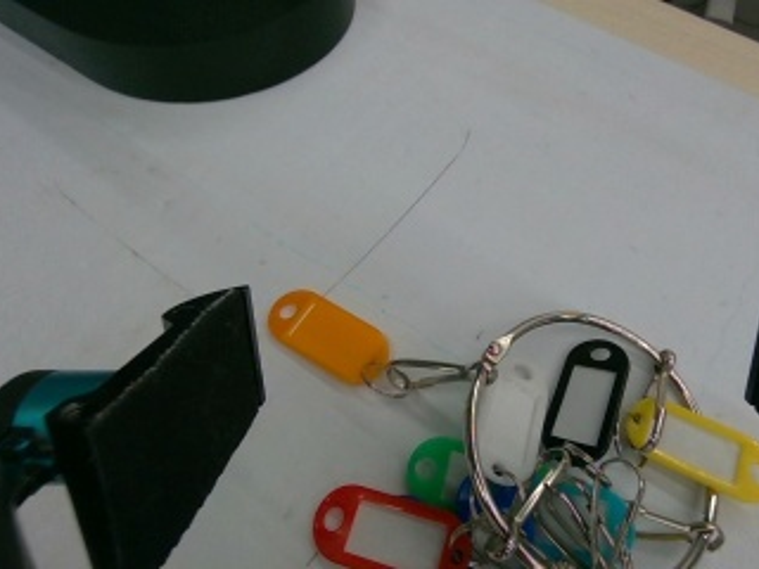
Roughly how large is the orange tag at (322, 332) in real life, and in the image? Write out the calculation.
Actual span ≈ 4.6 cm
Opposite edges: (276, 305), (382, 368)
Apparent span = √((382 - 276)² + (368 - 305)²) = 123 px
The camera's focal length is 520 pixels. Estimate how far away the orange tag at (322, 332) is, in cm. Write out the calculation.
Distance = focal length · actual span / apparent span = 520 · 4.6 / 123 = 19.4 cm
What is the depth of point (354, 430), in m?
0.170
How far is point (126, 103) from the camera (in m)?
0.238
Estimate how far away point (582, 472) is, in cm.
15.3
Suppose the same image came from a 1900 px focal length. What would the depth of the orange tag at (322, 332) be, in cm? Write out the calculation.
Distance = focal length · actual span / apparent span = 1900 · 4.6 / 123 = 71.1 cm
